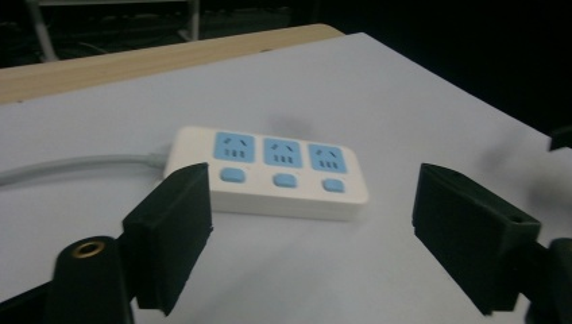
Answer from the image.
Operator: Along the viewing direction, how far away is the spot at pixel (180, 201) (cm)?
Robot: approximately 7.4 cm
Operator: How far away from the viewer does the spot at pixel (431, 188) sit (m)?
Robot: approximately 0.087 m
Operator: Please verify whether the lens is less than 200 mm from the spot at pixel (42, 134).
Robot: no
